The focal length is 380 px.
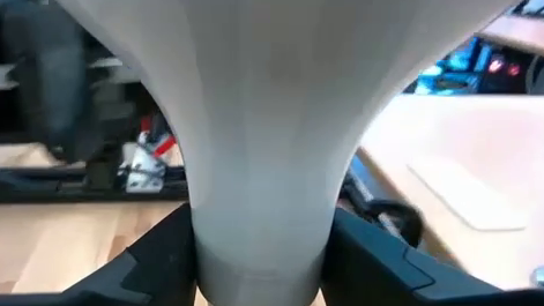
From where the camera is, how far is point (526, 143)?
0.85 meters

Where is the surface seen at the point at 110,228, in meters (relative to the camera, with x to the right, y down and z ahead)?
(-0.220, 0.102, 0.486)

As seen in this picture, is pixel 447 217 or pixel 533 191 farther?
pixel 533 191

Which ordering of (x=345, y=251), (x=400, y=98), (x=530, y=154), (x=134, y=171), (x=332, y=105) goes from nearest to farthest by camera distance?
1. (x=332, y=105)
2. (x=345, y=251)
3. (x=134, y=171)
4. (x=530, y=154)
5. (x=400, y=98)

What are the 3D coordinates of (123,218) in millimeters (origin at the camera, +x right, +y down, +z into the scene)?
(-210, 93, 506)

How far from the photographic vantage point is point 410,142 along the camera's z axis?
0.81 metres

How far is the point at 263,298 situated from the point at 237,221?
0.02 m

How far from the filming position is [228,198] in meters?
0.07

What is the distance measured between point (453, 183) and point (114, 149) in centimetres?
55.4

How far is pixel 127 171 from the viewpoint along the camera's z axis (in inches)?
21.76

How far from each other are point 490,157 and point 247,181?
82.3 centimetres

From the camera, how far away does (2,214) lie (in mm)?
486

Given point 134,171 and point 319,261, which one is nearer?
point 319,261

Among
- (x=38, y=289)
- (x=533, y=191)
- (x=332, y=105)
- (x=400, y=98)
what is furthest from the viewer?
(x=400, y=98)

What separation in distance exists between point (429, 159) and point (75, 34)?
0.70m

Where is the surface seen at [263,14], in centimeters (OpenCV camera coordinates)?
(-0.1, -1.9, 5.1)

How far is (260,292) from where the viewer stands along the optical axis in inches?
3.28

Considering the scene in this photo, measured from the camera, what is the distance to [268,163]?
6.7cm

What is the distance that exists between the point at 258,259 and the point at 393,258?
0.03 metres

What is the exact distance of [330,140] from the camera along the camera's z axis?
0.07m

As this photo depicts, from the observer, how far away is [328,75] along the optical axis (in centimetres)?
5.8
